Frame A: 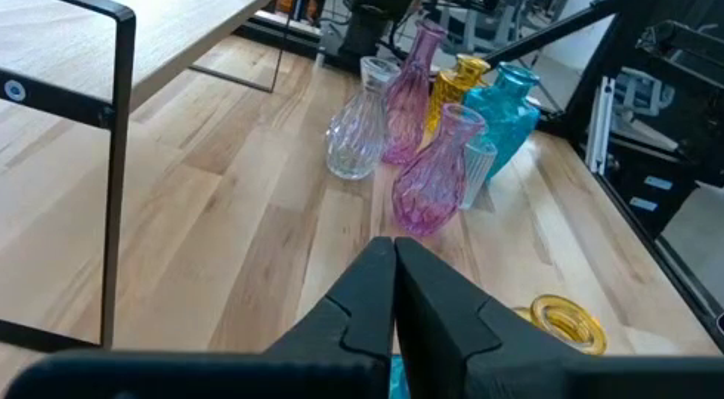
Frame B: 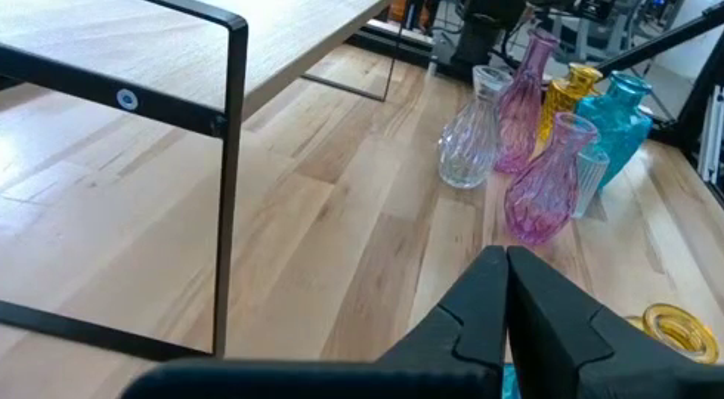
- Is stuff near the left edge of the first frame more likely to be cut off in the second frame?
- No
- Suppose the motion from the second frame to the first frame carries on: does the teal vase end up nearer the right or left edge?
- Left
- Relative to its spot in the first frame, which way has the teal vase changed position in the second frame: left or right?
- Right
